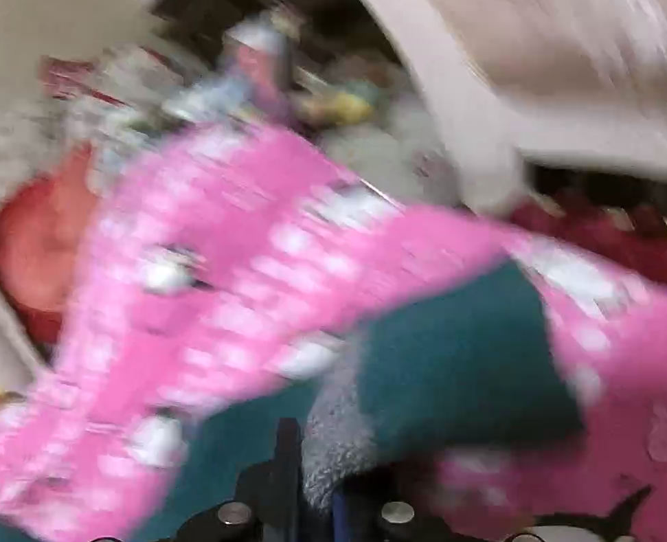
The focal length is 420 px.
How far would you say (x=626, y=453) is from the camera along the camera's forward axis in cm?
9.7

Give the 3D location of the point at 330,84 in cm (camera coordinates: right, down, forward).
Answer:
(-0.1, -17.1, 35.9)

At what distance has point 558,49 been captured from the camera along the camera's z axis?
0.176m

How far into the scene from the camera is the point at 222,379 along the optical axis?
0.738ft

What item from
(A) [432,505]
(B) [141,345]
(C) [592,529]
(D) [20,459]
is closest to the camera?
(C) [592,529]

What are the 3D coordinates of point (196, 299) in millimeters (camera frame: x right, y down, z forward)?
(-86, 17, 253)

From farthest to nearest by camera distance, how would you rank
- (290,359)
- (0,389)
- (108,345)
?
(0,389)
(108,345)
(290,359)

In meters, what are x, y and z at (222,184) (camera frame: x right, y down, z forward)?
(-0.076, -0.061, 0.282)

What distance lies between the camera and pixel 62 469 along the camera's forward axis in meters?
0.250

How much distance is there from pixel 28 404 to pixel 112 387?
0.786ft

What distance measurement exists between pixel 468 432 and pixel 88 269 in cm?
39.5

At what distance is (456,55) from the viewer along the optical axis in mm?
229

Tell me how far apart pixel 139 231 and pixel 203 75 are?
71.6 centimetres

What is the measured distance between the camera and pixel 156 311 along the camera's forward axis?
259 mm

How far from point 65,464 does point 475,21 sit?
41.5cm

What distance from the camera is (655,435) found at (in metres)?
0.095

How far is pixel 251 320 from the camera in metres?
0.244

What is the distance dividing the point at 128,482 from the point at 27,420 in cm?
29.7

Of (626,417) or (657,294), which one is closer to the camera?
(626,417)

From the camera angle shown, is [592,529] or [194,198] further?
[194,198]

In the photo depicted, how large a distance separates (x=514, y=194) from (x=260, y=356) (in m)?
0.209

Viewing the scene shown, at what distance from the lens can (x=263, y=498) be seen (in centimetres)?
8.0

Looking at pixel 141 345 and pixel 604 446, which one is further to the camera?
pixel 141 345
